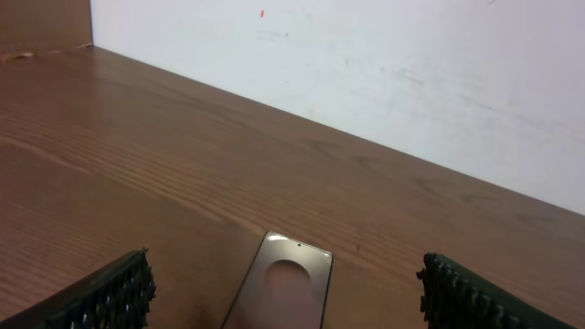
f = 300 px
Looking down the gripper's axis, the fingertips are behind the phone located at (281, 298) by 11.2 cm.
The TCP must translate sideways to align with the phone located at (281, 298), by 1.2 cm left.
